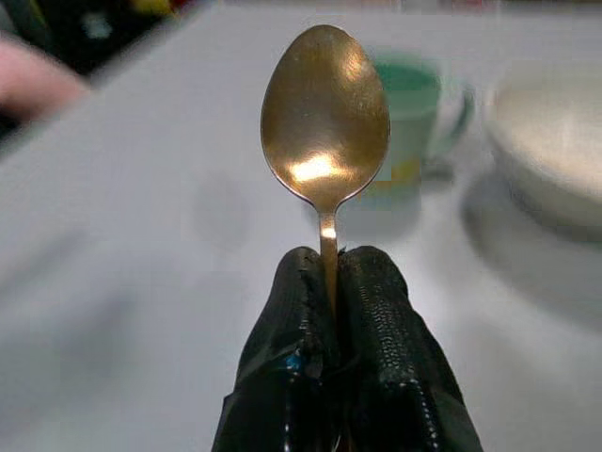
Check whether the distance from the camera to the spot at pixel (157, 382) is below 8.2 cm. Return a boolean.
false
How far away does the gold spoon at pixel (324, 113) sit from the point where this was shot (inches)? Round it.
I'd estimate 5 in.
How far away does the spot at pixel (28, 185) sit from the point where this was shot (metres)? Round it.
About 0.29 m from the camera.
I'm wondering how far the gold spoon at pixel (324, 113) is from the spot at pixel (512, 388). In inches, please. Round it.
I get 6 in.
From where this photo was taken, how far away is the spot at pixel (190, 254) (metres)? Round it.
That's 0.24 m.
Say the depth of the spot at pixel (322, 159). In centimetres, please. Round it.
Estimated at 12 cm.
